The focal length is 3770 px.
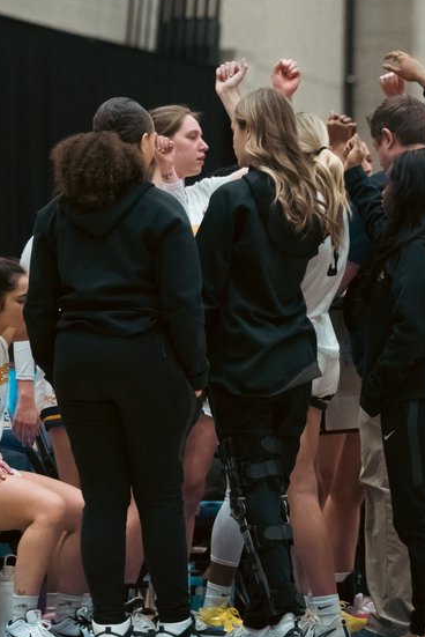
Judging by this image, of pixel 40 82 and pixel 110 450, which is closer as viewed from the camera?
pixel 110 450

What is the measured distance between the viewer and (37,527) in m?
11.8

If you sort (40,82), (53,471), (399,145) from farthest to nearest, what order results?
1. (40,82)
2. (53,471)
3. (399,145)

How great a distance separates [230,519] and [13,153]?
15.2 m

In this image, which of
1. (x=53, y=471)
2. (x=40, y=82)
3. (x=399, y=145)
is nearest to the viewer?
(x=399, y=145)

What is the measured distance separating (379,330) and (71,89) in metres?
16.2

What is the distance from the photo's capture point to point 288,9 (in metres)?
32.2

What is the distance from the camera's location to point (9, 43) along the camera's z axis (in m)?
26.6

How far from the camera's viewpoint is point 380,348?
1170cm

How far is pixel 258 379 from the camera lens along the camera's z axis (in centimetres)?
1113

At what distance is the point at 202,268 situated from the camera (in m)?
11.3

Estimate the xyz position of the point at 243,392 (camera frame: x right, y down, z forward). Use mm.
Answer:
(90, 218, 11128)

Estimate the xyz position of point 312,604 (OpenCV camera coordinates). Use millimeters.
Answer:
(309, 883, 11660)

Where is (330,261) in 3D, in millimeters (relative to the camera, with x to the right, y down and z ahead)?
(375, -179, 11923)

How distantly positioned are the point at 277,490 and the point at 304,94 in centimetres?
2150

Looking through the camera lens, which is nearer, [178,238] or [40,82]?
[178,238]

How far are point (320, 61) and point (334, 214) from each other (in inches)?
849

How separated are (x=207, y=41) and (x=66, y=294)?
1922 cm

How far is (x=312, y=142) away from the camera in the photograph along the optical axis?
11633 millimetres

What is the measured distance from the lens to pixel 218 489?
17168 mm

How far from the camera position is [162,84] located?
29.0m

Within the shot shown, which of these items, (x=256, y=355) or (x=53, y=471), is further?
(x=53, y=471)

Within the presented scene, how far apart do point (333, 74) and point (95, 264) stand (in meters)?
22.6
